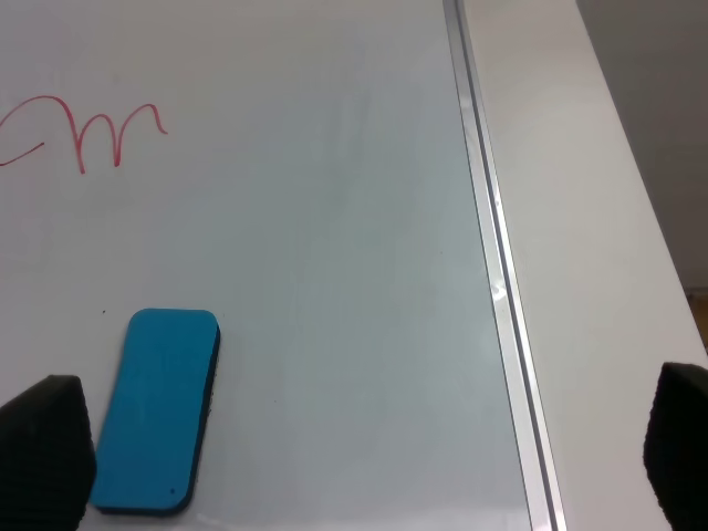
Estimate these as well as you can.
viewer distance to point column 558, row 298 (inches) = 18.1
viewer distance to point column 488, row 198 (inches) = 19.9
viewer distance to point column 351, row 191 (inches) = 19.8
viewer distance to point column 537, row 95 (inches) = 23.2
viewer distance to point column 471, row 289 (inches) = 18.0
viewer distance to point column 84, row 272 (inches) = 17.8
